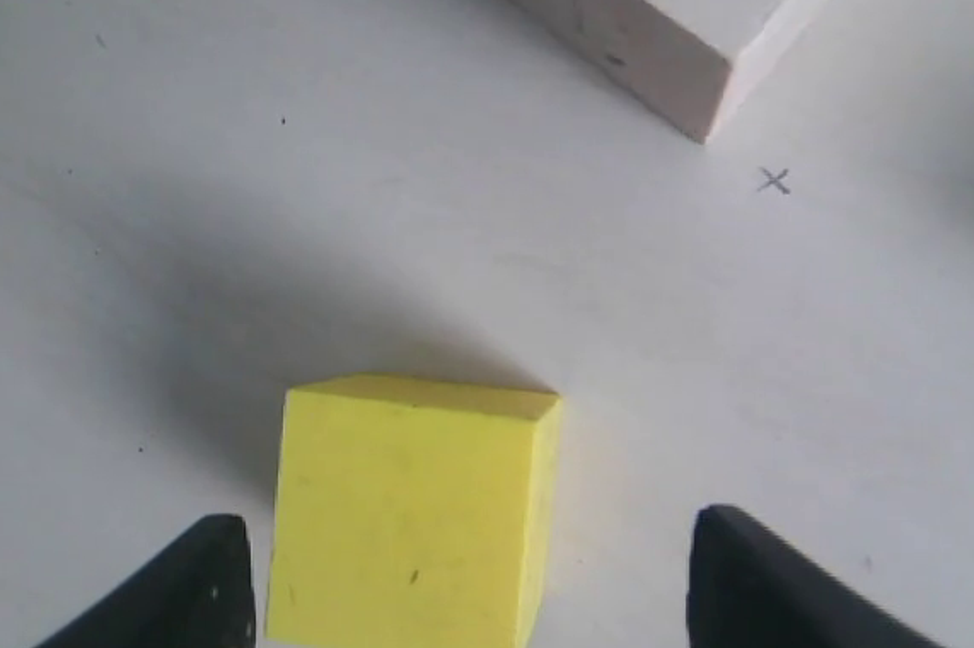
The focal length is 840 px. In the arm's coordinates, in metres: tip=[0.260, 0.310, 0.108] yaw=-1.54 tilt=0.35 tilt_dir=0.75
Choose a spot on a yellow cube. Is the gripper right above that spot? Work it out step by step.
Yellow cube: pixel (413, 520)
Spot straight below the gripper: (532, 463)
Offset right in the picture ≈ -0.026 m
Offset up in the picture ≈ -0.015 m
Picture right, in the arm's axes = (cos(yaw), sin(yaw)) = (cos(-1.54), sin(-1.54)) = (0.031, -1.000)
Picture up, in the arm's axes = (-sin(yaw), cos(yaw)) = (1.000, 0.031)
Move = offset right × picture right + offset up × picture up = -0.026 × (0.031, -1.000) + (-0.015) × (1.000, 0.031) = (-0.016, 0.026) m
Goal = tip + move = (0.260, 0.310) + (-0.016, 0.026) = (0.244, 0.336) m
Length of the move = √((-0.016)² + 0.026²) = 0.031 m
Lined up (within 0.02 m)? 0.031 ≥ 0.02, so no
